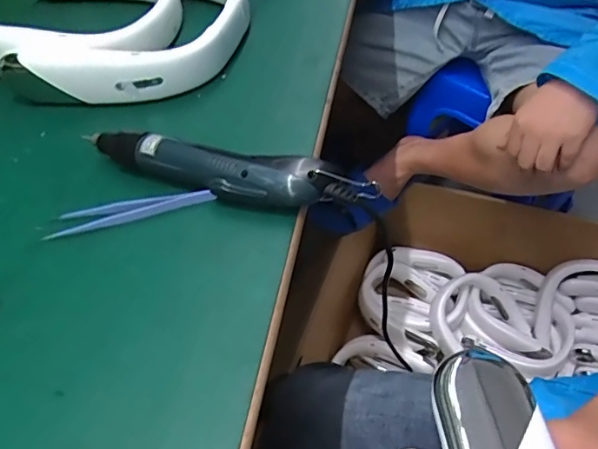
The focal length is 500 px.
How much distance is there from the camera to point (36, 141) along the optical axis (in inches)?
19.52

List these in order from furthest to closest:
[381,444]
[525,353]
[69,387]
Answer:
[525,353] > [381,444] > [69,387]

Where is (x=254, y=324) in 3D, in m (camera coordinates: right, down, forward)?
(-0.029, 0.068, 0.351)

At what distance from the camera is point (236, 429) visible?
311 mm

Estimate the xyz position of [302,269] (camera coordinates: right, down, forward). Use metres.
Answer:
(0.012, 0.094, 1.067)

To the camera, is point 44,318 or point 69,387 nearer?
point 69,387

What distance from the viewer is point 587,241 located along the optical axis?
1.023m

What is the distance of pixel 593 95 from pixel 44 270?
0.566 metres

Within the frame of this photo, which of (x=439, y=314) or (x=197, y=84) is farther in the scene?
(x=439, y=314)

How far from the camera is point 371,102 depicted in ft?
3.515

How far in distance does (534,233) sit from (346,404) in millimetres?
704

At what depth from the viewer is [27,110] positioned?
532 mm

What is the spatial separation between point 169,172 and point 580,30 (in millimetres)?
651

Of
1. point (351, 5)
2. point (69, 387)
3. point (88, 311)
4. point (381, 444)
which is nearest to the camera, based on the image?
point (69, 387)

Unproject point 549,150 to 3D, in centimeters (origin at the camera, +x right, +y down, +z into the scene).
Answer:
(29.9, -8.8, 55.9)

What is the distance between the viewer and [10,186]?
461mm

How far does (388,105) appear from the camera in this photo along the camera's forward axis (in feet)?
3.491

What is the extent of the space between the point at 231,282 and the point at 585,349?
83.7 centimetres

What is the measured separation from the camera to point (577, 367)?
0.956 m

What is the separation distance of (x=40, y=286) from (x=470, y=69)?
852 millimetres

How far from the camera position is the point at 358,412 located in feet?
1.714

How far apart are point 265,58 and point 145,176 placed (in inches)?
8.08

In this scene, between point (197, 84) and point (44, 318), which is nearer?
point (44, 318)
